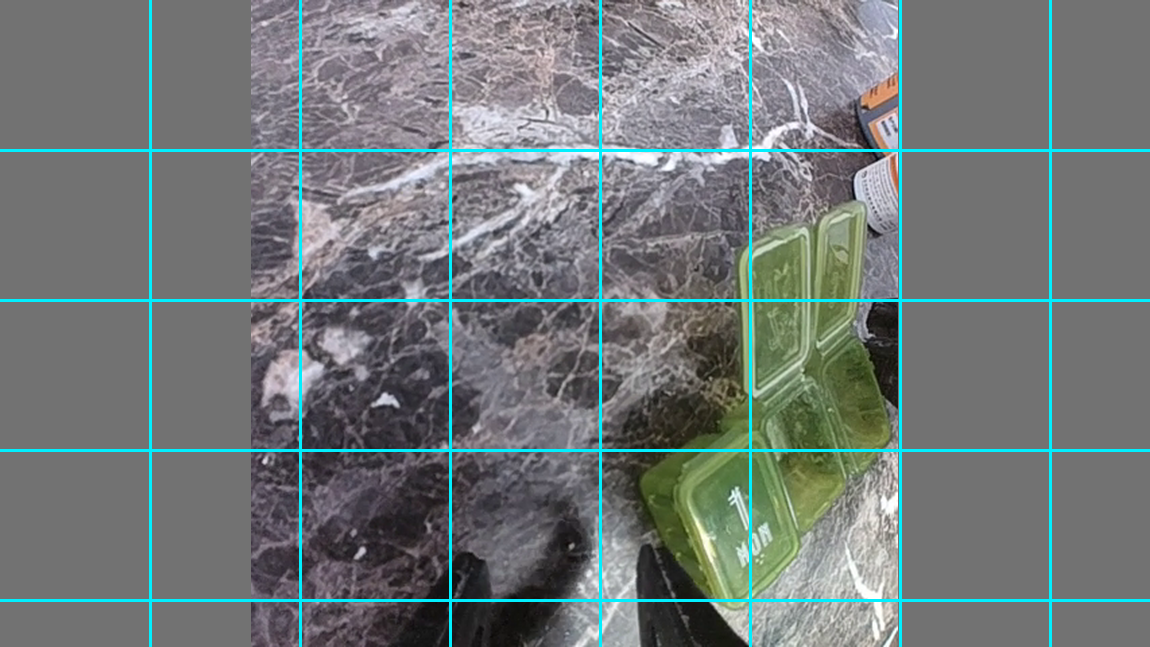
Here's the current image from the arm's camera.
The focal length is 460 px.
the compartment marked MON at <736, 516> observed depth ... 10 centimeters
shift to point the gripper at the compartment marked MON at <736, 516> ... right: 4 centimeters, up: 1 centimeter
